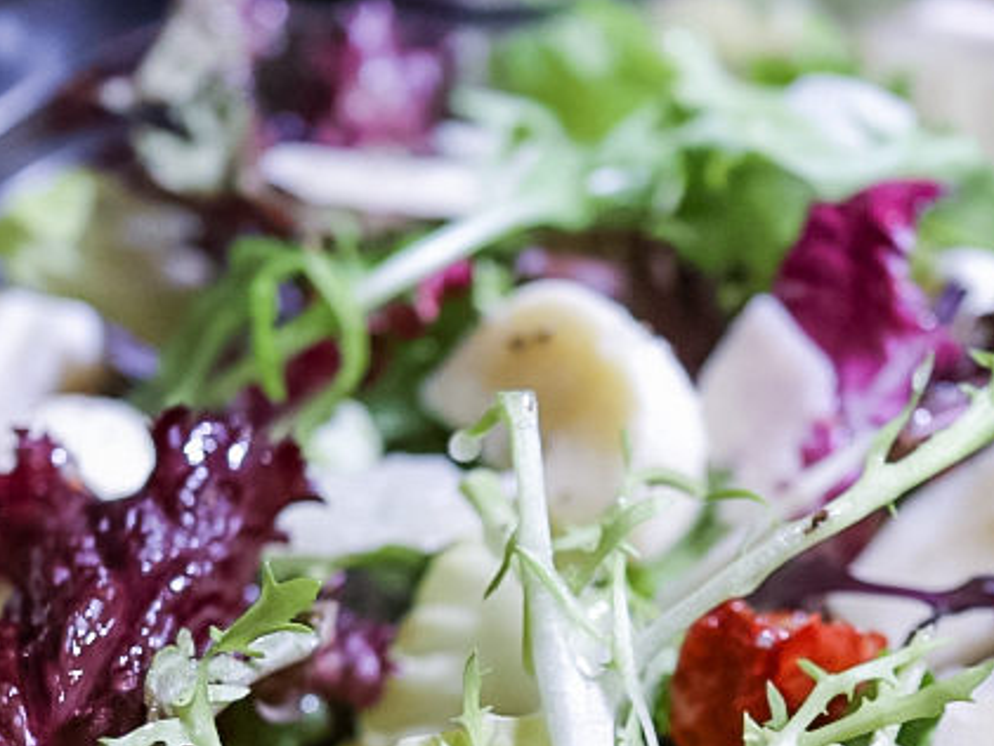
The salad leaf stem near (570, 683) appears at a camera distance of twenty-one centimetres.
